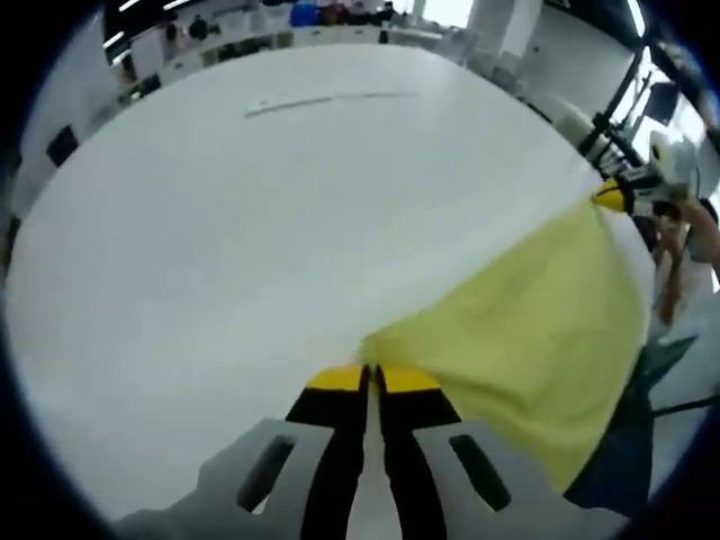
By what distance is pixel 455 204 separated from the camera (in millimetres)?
207

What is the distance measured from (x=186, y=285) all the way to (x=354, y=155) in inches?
7.64

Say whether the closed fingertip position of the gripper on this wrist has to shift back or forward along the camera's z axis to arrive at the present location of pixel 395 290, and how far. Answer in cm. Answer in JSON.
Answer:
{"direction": "forward", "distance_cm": 3.4}

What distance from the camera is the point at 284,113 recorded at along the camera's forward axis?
264mm

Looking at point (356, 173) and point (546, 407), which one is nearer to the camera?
point (546, 407)

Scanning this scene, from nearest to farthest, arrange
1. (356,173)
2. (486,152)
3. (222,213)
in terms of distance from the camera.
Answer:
(222,213)
(356,173)
(486,152)

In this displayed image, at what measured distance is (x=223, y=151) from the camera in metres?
0.215

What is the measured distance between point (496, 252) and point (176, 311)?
259mm

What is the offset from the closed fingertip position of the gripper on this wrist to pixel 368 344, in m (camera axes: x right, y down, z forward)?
(0.002, -0.003, 0.011)

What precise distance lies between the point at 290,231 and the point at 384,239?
7.0cm

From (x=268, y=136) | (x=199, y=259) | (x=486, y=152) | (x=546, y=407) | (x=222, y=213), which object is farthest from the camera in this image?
(x=486, y=152)

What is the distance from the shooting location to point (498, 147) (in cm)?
28.7

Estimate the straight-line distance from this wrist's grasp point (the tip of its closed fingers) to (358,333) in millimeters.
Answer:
20

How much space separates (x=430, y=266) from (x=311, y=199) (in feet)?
0.358

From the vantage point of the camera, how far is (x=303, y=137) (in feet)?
0.770

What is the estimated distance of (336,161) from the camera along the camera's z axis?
217mm

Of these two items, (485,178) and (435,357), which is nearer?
(435,357)

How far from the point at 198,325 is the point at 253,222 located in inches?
3.55

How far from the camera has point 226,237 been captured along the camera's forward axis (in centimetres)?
16.2

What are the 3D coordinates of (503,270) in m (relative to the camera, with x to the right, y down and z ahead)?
(0.106, 0.005, 0.170)

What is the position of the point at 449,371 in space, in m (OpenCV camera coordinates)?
(0.048, 0.064, 0.128)

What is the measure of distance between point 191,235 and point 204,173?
0.085m

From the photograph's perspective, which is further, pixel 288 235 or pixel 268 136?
pixel 268 136

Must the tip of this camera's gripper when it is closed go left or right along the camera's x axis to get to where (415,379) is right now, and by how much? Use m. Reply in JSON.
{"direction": "right", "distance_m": 0.022}

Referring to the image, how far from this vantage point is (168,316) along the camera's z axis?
0.409ft

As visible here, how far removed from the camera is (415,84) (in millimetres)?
379

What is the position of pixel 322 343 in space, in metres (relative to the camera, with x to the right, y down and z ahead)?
(-0.028, 0.047, 0.136)
